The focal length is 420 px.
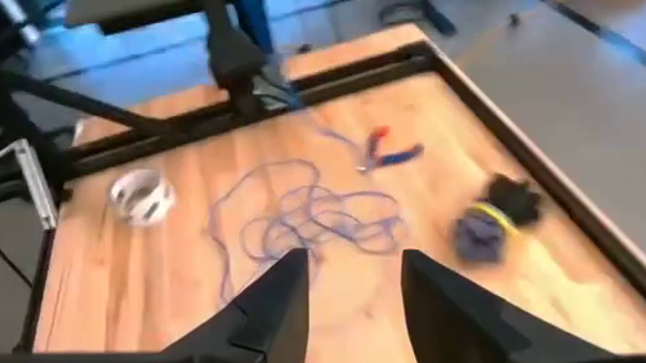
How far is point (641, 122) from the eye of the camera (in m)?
1.72

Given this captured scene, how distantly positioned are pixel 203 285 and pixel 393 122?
41.0 cm

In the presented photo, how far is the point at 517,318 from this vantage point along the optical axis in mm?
68

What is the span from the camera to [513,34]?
7.480ft

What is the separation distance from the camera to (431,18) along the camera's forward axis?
8.064ft

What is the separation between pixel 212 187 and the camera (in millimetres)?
682

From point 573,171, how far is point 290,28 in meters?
1.82

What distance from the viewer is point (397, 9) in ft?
8.40

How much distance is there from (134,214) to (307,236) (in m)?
0.27

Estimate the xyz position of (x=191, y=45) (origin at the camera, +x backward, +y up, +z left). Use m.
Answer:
(-2.658, 0.863, 0.836)

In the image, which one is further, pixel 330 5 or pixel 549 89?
pixel 330 5

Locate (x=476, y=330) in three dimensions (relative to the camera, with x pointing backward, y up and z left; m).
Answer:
(-0.065, -0.024, -0.024)

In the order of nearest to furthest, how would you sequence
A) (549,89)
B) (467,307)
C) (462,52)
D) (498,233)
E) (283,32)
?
(467,307)
(498,233)
(549,89)
(462,52)
(283,32)

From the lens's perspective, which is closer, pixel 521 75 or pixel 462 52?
pixel 521 75

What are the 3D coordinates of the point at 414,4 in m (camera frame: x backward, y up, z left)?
(-2.534, 1.063, -0.548)

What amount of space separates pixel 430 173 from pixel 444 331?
57.9 centimetres

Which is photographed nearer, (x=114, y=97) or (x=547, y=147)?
(x=547, y=147)

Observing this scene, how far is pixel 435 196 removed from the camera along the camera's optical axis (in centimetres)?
60.5

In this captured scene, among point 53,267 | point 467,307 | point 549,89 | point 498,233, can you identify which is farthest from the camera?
point 549,89

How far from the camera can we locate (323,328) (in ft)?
1.62

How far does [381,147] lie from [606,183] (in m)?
1.29

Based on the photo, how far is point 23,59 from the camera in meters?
2.85

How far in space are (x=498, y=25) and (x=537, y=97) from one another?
658 millimetres
